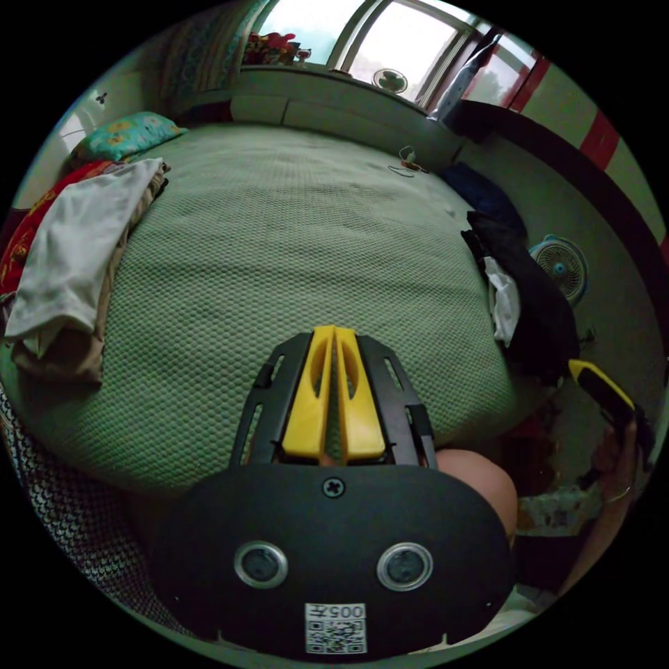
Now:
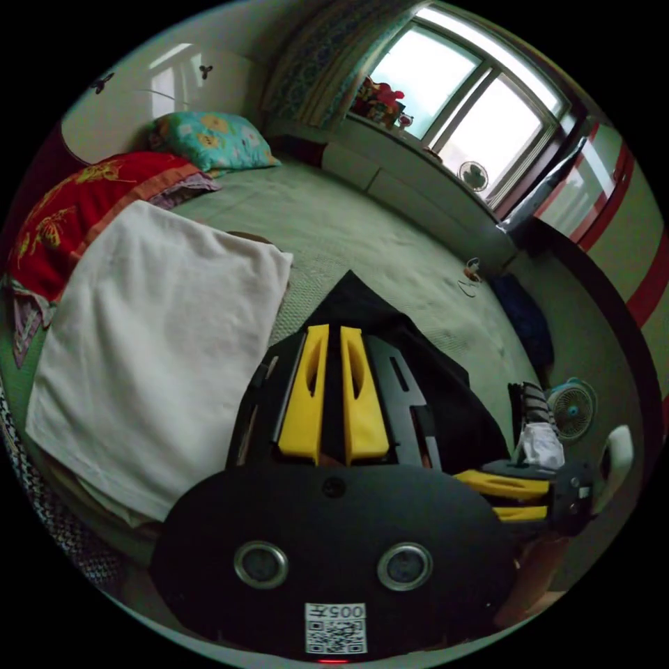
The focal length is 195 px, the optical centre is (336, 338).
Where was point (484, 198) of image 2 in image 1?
[411, 98]
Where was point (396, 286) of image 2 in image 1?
[291, 165]
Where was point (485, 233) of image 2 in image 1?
[420, 130]
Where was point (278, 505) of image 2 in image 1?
on the gripper
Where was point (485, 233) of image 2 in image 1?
[420, 129]
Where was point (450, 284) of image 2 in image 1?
[380, 169]
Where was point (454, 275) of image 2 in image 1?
[386, 164]
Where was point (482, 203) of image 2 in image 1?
[408, 102]
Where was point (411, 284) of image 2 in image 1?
[313, 163]
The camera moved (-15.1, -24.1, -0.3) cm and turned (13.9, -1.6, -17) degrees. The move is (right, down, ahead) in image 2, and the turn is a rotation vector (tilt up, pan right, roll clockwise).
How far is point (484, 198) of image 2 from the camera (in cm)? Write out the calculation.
In image 1: (411, 98)
Lens distortion: too large to triangulate
Depth by eye ≈ 125.4 cm
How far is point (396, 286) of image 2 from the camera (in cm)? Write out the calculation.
In image 1: (291, 165)
Lens distortion: too large to triangulate
Depth by eye ≈ 52.1 cm
